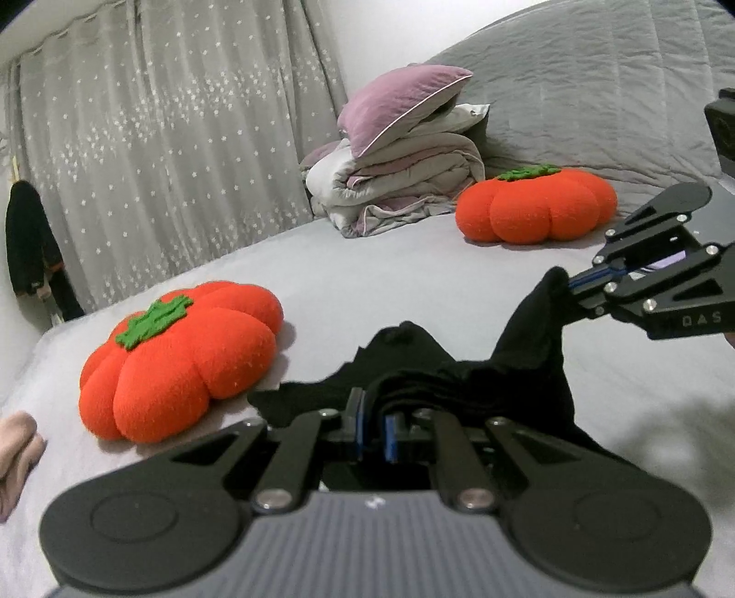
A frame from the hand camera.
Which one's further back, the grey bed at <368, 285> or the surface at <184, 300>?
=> grey bed at <368, 285>
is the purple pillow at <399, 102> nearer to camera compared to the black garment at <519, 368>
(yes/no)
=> no
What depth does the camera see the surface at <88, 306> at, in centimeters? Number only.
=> 182.7
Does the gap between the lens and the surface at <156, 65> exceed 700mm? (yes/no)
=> yes
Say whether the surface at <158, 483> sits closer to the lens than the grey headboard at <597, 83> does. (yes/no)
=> yes
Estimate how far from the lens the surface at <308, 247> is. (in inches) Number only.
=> 41.7
